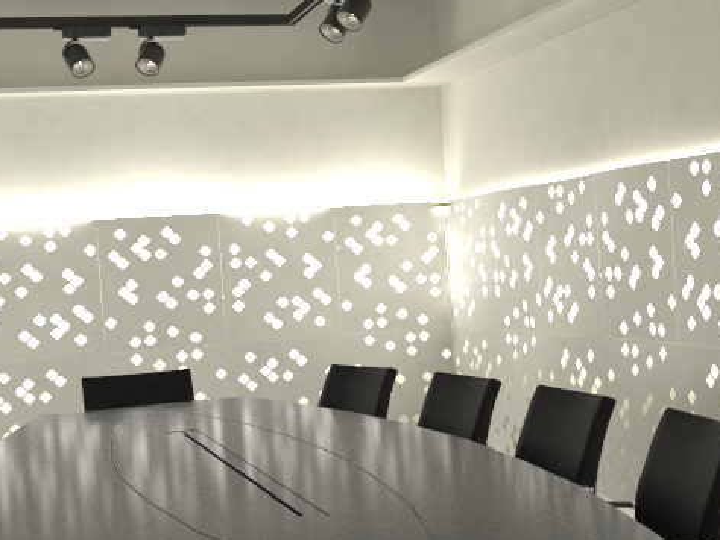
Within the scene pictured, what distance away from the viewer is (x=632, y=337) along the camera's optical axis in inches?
202

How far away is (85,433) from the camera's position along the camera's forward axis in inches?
161

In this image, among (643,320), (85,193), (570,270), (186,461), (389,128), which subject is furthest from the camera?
(389,128)

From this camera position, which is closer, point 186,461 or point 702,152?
point 186,461

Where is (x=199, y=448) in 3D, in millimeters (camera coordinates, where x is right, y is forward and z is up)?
(-426, 3577, -475)

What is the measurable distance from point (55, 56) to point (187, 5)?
0.71 metres

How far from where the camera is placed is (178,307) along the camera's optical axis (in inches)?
262

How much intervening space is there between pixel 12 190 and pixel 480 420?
11.4 ft

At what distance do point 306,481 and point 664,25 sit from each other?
2.66 metres

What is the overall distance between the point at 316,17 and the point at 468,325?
178 centimetres

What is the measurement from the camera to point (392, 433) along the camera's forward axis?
3.61 metres

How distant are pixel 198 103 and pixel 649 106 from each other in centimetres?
265

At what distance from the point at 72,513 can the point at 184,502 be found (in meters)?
0.22

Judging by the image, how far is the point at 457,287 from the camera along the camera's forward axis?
6887 mm

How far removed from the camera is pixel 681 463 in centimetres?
281

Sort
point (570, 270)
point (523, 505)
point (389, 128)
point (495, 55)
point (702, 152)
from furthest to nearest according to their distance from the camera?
point (389, 128), point (495, 55), point (570, 270), point (702, 152), point (523, 505)

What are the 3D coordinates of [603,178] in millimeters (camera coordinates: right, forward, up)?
(944, 5212, 355)

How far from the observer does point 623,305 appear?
5.17 metres

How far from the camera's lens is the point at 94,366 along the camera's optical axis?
653 centimetres

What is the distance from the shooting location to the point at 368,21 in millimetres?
7085

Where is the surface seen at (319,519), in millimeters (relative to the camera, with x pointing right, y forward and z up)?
(-73, 2451, -457)

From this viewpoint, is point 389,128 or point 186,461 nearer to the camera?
point 186,461

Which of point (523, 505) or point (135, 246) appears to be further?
point (135, 246)
